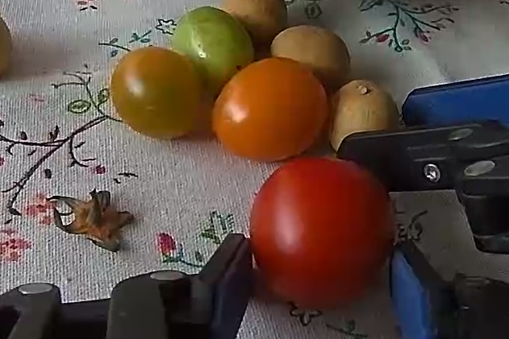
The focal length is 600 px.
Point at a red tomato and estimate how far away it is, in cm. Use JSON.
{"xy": [322, 232], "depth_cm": 13.6}
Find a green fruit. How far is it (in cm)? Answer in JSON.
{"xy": [212, 44], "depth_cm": 19.5}
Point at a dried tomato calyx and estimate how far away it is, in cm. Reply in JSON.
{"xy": [92, 218], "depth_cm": 16.2}
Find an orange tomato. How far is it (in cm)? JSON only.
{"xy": [269, 107], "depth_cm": 17.9}
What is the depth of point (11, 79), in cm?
19.1
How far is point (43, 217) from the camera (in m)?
0.160
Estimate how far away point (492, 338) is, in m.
0.080
